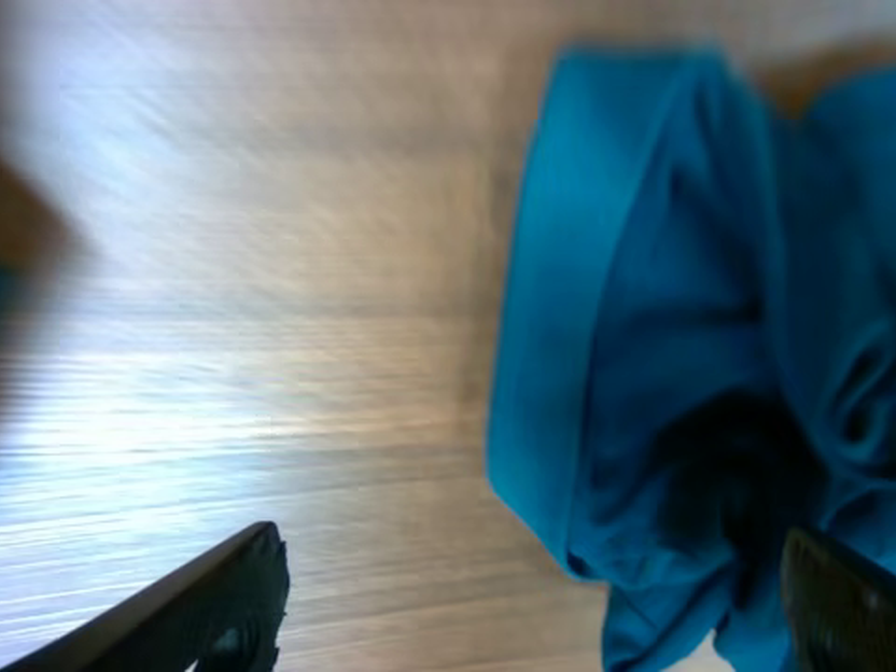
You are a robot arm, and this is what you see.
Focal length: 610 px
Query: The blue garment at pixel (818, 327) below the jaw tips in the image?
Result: No.
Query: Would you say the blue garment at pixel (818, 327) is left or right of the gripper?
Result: Right.
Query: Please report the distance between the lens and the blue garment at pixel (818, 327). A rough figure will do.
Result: 21 centimeters.
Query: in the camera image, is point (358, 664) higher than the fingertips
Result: No.
